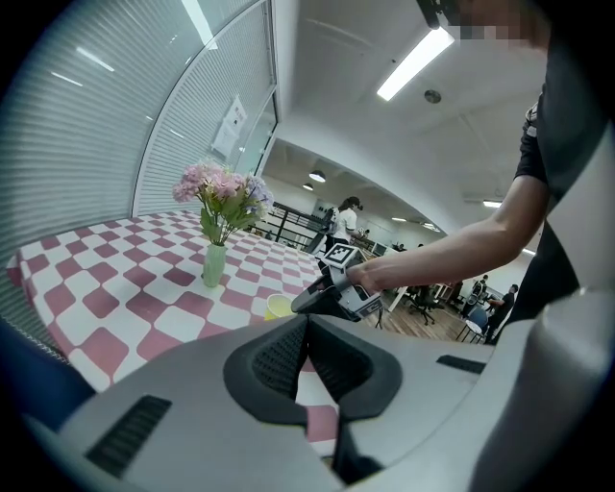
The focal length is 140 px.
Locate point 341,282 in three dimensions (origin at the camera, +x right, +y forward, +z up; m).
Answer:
(0.064, 0.277, -0.073)

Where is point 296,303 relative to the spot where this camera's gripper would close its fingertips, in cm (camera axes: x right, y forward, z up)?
(-3.6, 19.4, -7.5)

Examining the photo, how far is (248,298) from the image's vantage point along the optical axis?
396 millimetres

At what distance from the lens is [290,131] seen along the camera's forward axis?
2375 millimetres

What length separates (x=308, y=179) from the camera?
4338 millimetres

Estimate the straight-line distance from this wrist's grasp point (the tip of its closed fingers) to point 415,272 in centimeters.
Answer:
23.2

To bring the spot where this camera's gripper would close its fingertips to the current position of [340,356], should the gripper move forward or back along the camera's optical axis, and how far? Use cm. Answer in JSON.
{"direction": "back", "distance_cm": 4.1}

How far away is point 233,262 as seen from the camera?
0.547m

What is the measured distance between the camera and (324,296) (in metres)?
0.291

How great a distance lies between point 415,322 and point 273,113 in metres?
4.609

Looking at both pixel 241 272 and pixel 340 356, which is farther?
pixel 241 272

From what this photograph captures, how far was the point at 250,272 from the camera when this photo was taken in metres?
0.536

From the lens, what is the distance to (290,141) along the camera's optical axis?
8.008 feet

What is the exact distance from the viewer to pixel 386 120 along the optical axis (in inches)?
95.12

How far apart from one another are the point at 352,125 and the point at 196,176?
11.259 feet

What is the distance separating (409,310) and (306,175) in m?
4.712

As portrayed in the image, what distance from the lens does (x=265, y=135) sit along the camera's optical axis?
203.2 centimetres

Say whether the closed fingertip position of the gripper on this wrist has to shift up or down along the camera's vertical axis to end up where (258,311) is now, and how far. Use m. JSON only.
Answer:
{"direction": "down", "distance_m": 0.130}

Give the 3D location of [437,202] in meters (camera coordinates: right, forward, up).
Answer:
(3.461, 3.061, 1.151)

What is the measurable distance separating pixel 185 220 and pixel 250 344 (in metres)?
1.002

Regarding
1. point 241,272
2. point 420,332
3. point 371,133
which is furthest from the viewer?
point 371,133

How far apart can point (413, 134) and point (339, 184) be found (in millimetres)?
2517

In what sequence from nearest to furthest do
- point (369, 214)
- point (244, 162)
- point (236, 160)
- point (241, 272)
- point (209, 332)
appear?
point (209, 332) → point (241, 272) → point (236, 160) → point (244, 162) → point (369, 214)

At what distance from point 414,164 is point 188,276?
13.961ft

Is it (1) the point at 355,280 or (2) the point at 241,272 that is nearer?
(1) the point at 355,280

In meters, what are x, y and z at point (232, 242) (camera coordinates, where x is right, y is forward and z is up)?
(-0.415, 0.727, 0.012)
